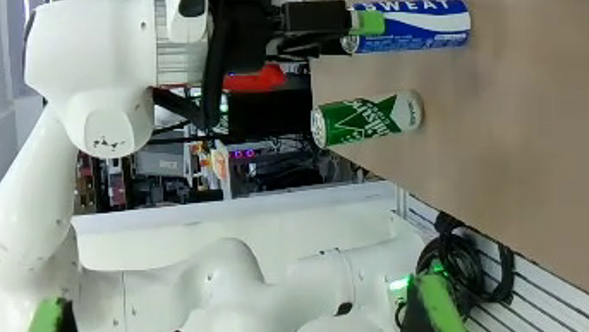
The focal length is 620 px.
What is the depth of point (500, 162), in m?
0.594
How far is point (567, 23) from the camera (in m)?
0.471
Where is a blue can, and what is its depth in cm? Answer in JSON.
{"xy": [421, 23], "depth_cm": 61.1}
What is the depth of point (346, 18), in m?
0.590
